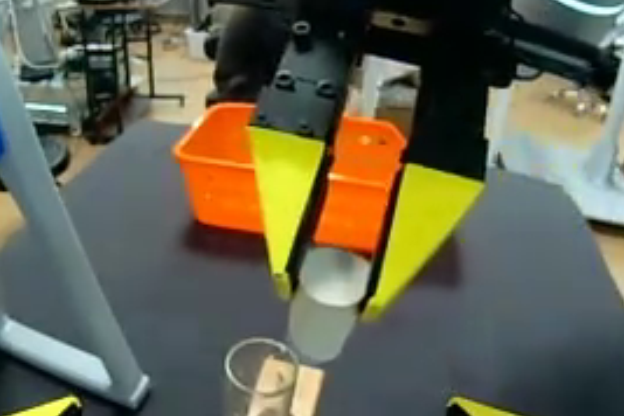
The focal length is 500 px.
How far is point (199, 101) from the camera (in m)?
2.961
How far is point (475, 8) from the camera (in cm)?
13.8
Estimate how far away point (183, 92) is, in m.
3.097
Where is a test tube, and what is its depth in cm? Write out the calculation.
Pixel: (333, 276)
Endpoints: (296, 297), (356, 316)
Size in pixels = sqrt((356 - 296)^2 + (316 - 297)^2) = 63 px
Physical size ≈ 1.6 cm
Distance = focal length * physical size / size in pixels = 500 * 1.6 / 63 = 12.7 cm
